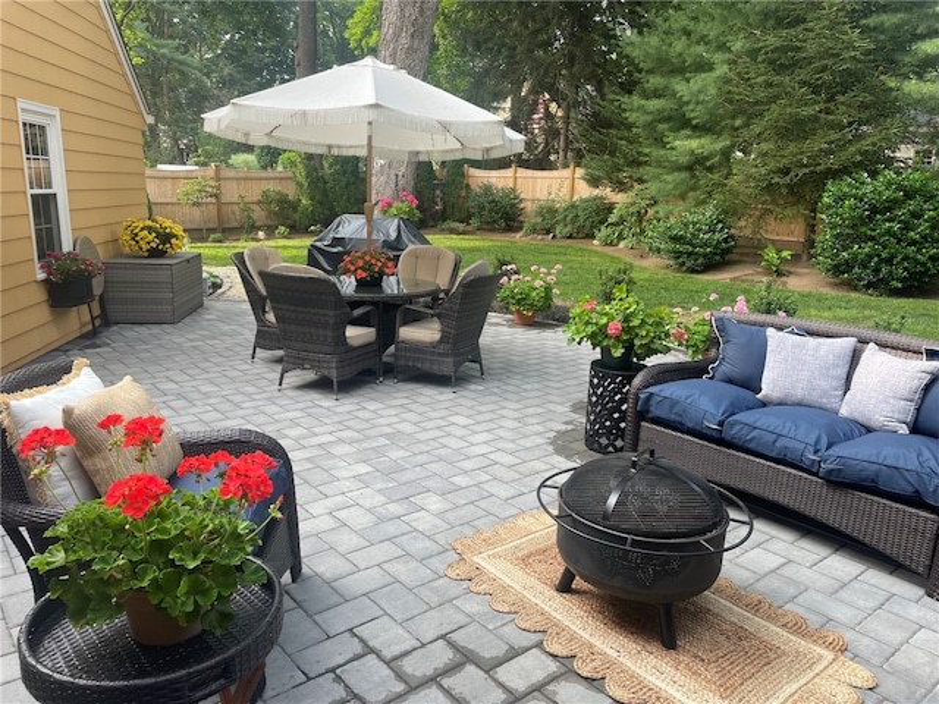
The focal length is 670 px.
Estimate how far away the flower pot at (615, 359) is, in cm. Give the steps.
Opposite edges: (600, 358), (631, 358)
Real size ≈ 19.7 cm
Size in the image = 631 - 600 = 31 px
Depth = focal length * real size / size in the image = 670 * 19.7 / 31 = 425.8 cm
